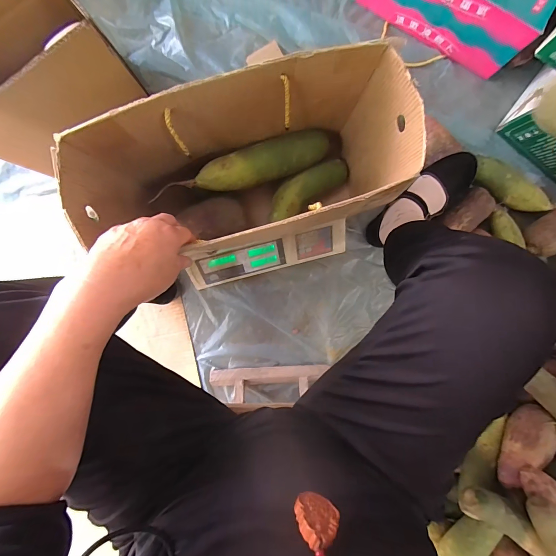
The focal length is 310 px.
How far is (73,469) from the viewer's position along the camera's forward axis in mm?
254

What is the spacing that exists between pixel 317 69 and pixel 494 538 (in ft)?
2.811

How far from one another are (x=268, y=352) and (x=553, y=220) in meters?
0.652

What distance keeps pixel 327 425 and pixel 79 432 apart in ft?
0.811

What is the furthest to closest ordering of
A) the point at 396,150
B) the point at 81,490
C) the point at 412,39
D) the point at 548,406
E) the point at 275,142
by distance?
the point at 412,39, the point at 548,406, the point at 275,142, the point at 396,150, the point at 81,490

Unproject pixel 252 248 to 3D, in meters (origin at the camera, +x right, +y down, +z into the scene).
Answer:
(-0.051, -0.060, 0.622)

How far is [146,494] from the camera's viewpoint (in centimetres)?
32.7

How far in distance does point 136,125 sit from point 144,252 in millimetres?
176

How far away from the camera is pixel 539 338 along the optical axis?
25.7 cm

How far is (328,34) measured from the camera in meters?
0.645

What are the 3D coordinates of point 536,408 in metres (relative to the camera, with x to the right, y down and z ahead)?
(0.518, 0.262, 0.616)

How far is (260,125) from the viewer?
1.408 ft

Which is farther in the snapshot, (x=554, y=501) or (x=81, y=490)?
(x=554, y=501)

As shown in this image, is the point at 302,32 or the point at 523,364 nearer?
the point at 523,364

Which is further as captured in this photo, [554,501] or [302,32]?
[302,32]

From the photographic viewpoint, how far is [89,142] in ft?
1.091

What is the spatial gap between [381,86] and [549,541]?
75.3cm

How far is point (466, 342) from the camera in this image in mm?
270

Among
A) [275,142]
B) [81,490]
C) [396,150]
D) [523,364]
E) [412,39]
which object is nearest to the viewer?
[523,364]

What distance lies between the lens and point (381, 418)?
0.325m

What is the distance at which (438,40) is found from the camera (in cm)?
63.7

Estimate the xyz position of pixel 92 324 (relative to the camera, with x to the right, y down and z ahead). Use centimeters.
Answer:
(-14.0, 3.5, 23.1)

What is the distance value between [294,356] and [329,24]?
72.3 centimetres
